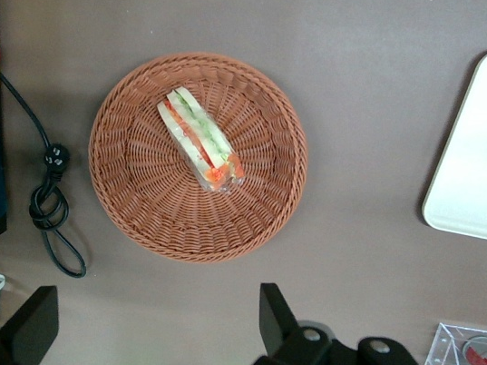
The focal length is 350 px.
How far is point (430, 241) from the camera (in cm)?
53.7
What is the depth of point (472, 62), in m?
0.48
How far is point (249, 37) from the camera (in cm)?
48.6
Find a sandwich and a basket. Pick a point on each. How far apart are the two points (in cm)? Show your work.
Sandwich: pixel (199, 141), depth ≈ 42.7 cm
Basket: pixel (134, 193), depth ≈ 52.3 cm
Gap across the image ≈ 12.5 cm
Depth gap = 52.3 - 42.7 = 9.6 cm
Total distance = √(gap across the image² + depth gap²) = √(12.5² + 9.6²) = 15.8 cm
